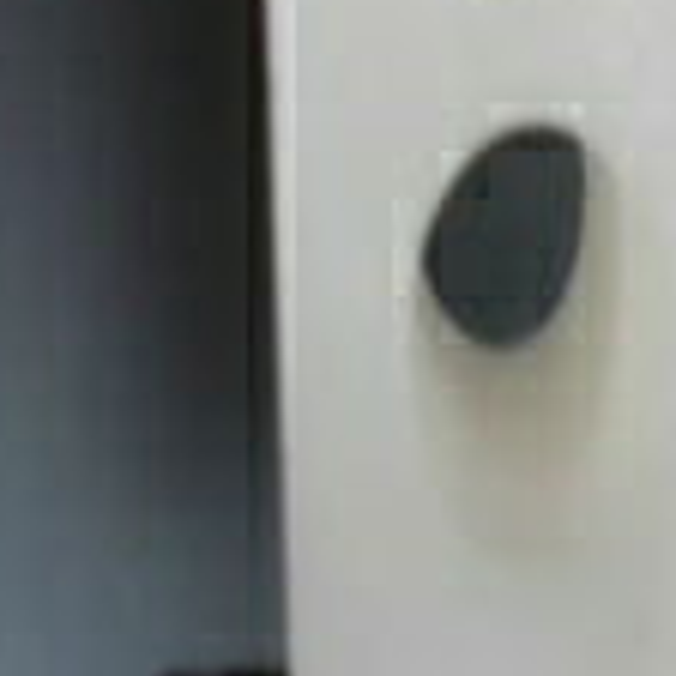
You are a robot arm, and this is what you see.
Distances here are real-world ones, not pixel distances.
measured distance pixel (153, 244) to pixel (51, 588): 36 mm
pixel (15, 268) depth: 151 mm
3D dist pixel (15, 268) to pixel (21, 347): 7 mm
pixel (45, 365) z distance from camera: 153 mm
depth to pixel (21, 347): 153 mm
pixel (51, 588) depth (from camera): 159 mm
